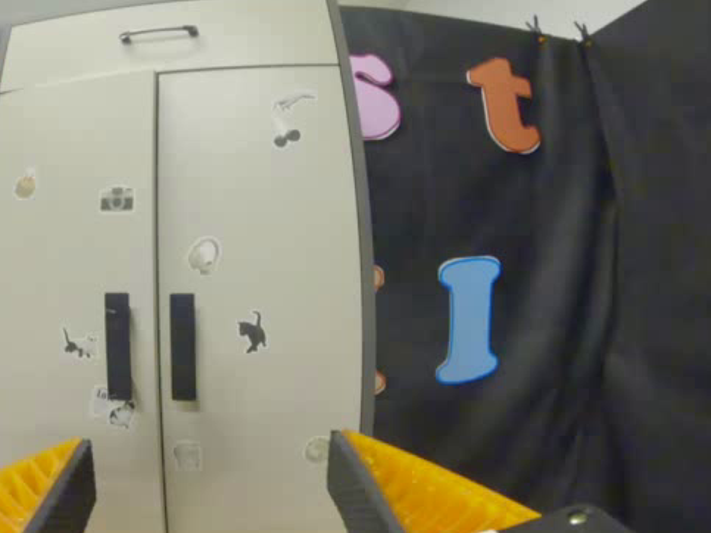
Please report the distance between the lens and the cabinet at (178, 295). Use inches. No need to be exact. Approx. 22 inches.
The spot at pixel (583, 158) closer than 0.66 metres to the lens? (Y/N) N.
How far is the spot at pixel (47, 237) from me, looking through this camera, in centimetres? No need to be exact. Approx. 54 centimetres.
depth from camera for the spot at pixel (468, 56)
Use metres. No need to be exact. Approx. 1.14 metres.
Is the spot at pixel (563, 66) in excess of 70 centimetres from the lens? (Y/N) Y.
